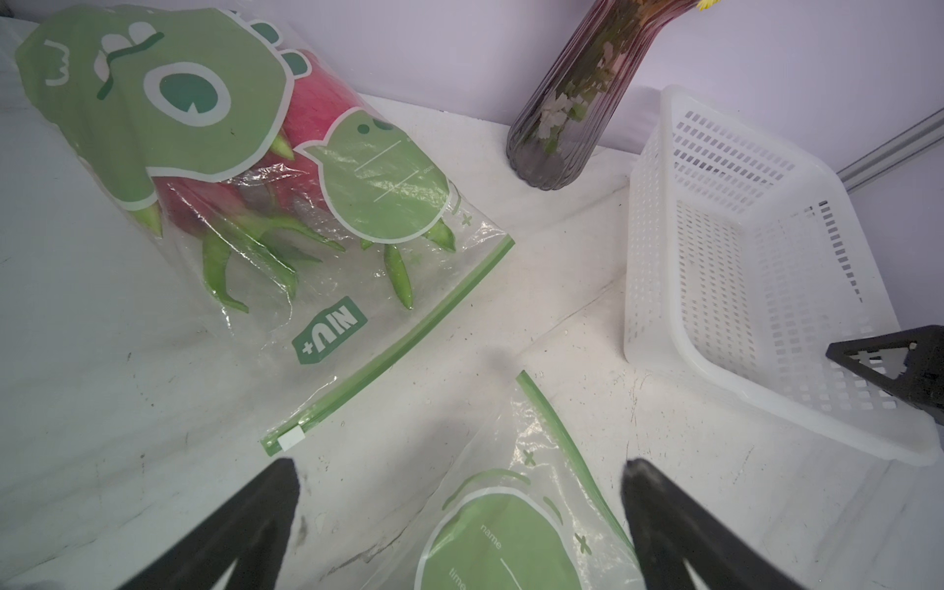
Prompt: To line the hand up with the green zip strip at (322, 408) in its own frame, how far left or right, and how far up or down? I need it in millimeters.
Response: 95 left, 78 down

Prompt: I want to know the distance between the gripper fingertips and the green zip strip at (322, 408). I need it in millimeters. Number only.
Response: 161

